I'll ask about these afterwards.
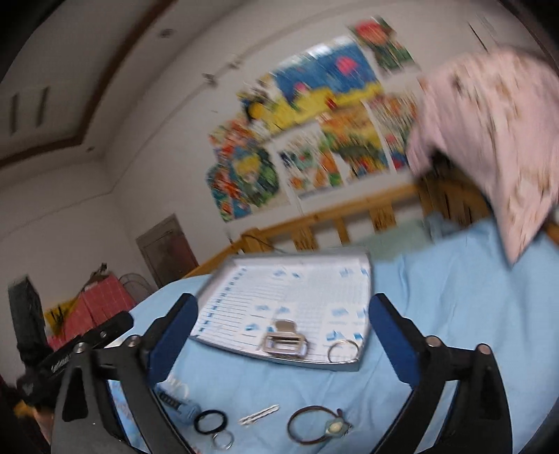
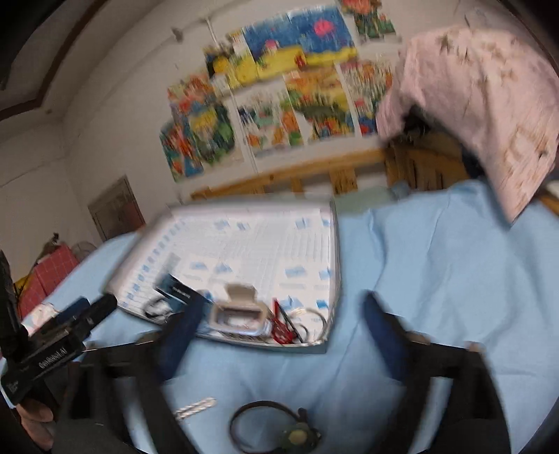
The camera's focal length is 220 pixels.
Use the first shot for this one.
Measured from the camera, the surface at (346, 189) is 41.0 inches away.
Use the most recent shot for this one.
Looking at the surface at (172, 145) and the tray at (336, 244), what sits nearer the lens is the tray at (336, 244).
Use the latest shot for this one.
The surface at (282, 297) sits 9.4 inches from the camera.
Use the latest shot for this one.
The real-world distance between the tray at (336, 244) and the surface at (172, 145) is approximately 48.3 inches.
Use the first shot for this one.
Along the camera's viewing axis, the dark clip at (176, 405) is 9.1 inches out.
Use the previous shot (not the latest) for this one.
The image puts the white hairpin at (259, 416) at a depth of 7.9 inches.
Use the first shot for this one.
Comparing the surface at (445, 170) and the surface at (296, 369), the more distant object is the surface at (445, 170).
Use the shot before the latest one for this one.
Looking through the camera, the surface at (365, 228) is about 40.9 inches away.
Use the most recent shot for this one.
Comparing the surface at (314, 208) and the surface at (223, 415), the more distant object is the surface at (314, 208).
